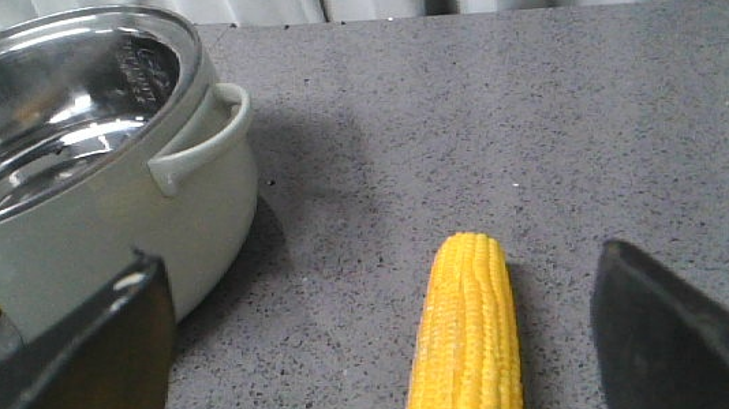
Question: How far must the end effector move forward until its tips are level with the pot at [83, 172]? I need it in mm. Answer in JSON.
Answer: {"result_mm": 196}

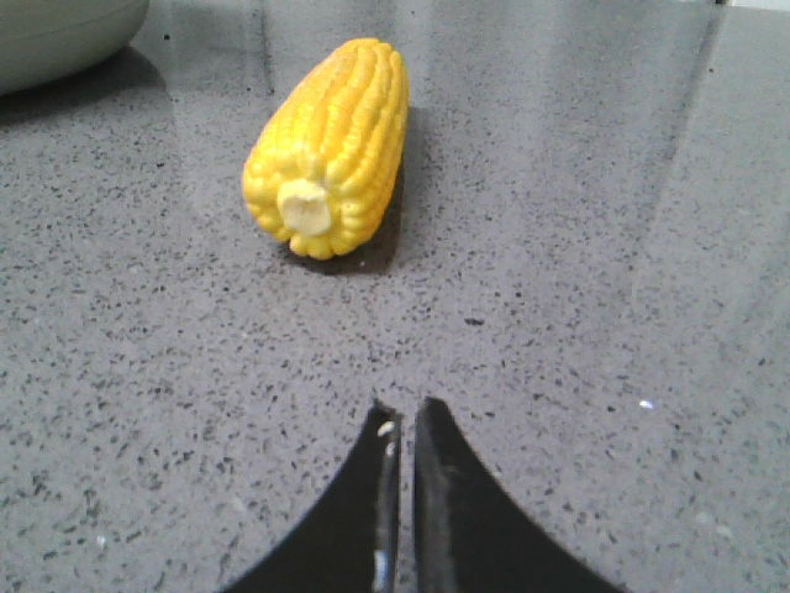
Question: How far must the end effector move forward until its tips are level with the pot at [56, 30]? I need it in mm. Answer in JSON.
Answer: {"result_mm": 230}

